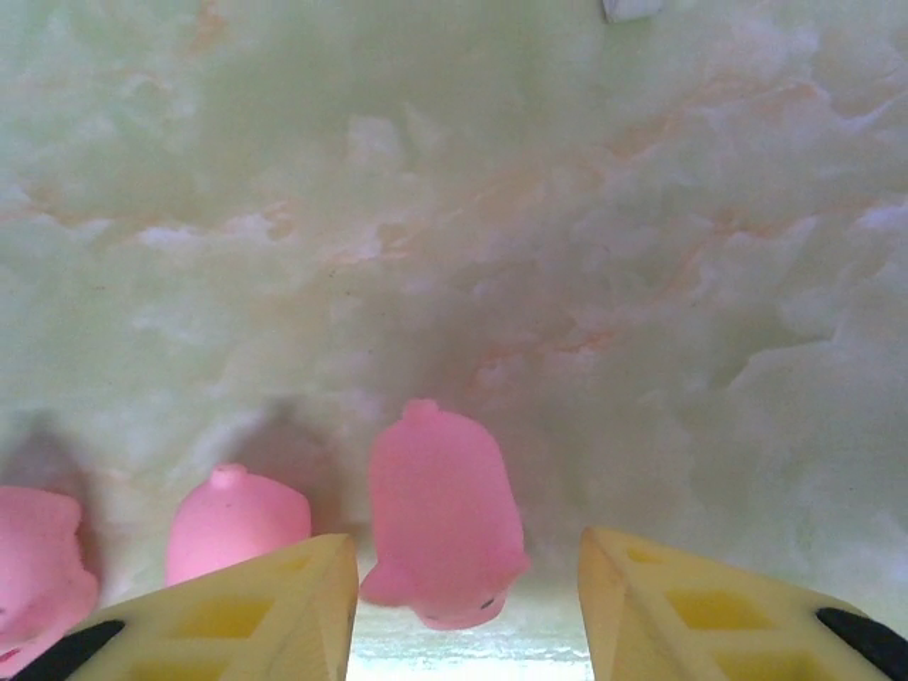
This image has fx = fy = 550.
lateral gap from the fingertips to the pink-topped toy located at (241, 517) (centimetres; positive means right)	-4.5
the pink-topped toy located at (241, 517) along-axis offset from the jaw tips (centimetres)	1.7
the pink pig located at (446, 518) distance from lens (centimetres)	10.5
